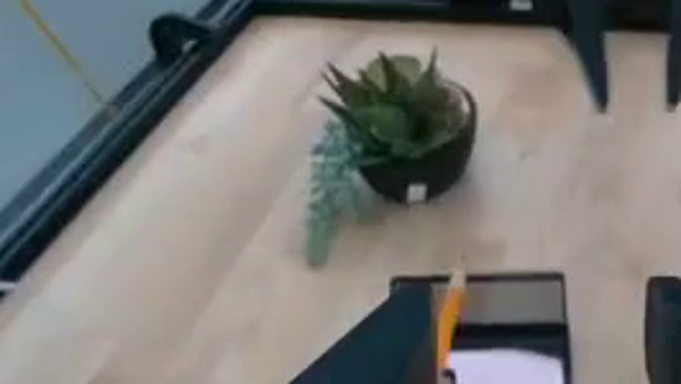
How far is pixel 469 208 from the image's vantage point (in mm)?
601

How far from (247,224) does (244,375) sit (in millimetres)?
142

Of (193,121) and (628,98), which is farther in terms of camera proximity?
(193,121)

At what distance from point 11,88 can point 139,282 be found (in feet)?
7.44

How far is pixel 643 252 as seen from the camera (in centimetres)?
53.2

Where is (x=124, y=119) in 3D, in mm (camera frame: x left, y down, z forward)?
(188, -66, 769)

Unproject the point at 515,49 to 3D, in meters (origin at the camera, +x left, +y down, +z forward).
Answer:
(-0.162, -0.131, 0.745)

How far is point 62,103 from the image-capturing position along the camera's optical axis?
2560 millimetres

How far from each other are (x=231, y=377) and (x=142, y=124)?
0.998 ft

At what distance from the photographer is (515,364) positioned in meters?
0.48

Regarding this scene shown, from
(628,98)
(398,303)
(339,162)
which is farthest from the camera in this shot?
(628,98)

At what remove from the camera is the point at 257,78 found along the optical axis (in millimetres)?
798

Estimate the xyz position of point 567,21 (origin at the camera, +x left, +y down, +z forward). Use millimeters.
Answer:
(-90, -68, 319)

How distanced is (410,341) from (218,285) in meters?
0.52

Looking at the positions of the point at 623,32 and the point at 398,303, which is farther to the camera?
the point at 623,32

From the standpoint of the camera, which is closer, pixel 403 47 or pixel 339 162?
pixel 339 162

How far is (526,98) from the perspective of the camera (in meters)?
0.69

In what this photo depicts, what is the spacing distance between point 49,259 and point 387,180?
263mm

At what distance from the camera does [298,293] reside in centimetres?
57.5

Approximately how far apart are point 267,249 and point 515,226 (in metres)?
0.18

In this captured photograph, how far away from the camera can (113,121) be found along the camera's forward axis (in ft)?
2.54

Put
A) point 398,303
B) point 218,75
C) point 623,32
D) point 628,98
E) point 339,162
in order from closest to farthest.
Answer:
point 398,303, point 339,162, point 628,98, point 623,32, point 218,75

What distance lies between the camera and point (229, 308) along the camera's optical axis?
0.58 metres
